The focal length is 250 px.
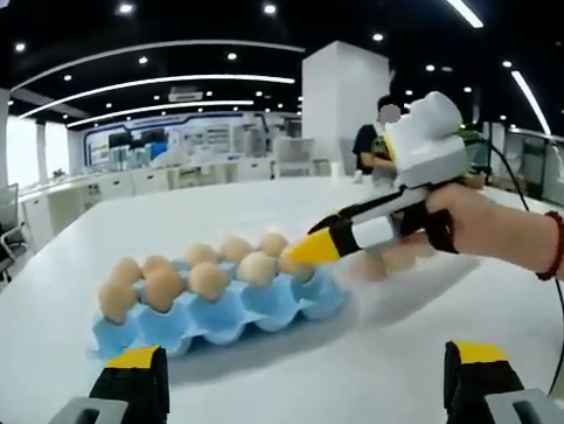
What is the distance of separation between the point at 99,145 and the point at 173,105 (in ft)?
7.30

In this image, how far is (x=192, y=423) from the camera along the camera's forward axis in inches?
4.39

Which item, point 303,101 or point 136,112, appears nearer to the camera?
point 303,101

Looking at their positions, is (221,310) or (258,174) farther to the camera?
(258,174)

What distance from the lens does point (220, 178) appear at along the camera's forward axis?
319.2 cm

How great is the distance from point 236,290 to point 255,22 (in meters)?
3.92

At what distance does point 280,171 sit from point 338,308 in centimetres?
286.8

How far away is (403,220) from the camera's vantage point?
0.19 meters

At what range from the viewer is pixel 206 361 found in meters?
0.17

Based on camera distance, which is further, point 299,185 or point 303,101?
point 303,101

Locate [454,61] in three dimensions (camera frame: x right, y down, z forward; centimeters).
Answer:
(292.7, -275.9, 295.5)

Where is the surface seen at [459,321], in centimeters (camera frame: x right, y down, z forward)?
(18.7, 11.4, 19.3)

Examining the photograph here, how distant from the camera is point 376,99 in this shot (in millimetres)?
3486

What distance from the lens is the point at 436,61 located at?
3.18 metres

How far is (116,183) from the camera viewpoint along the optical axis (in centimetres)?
228.1

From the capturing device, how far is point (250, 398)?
0.450 ft

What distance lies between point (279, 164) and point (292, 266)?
111.95 inches

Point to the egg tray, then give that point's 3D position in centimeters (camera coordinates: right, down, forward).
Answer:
(216, 313), at (-5.9, 8.8, 20.0)
